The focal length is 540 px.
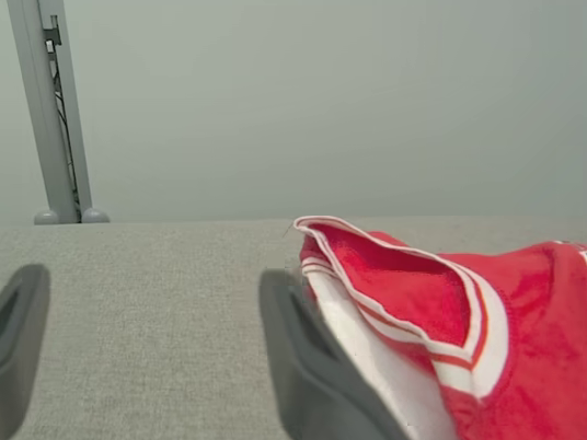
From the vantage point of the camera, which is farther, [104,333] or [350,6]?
[350,6]

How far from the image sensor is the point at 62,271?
355 mm

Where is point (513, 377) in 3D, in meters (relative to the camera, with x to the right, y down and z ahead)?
(0.092, 0.068, 0.255)

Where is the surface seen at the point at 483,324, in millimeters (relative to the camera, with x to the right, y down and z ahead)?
(86, 49, 276)

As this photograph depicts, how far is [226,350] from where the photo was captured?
0.950ft

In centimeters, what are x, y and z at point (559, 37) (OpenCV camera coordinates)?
(28.3, -19.9, 68.0)

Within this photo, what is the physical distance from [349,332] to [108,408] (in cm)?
12.5

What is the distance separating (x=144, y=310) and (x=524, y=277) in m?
0.208

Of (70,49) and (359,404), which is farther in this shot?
(70,49)

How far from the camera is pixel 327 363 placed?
8.6 cm

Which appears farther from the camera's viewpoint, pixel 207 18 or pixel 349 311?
pixel 207 18

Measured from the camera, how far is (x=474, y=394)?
22.2 cm

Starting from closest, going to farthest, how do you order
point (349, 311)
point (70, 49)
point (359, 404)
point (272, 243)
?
point (359, 404), point (349, 311), point (272, 243), point (70, 49)

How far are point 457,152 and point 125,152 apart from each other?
1.359 feet

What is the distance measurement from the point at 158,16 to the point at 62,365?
1.522 ft

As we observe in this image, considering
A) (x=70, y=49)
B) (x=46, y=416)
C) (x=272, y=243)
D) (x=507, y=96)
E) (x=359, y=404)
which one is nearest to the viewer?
(x=359, y=404)

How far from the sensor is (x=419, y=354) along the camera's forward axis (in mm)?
250

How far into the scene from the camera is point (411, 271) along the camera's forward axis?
13.07 inches

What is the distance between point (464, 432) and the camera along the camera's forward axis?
218 millimetres

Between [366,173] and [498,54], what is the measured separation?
0.627ft

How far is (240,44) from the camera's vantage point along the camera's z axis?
2.086 feet

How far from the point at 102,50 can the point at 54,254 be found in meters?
0.333

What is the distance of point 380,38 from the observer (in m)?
0.655
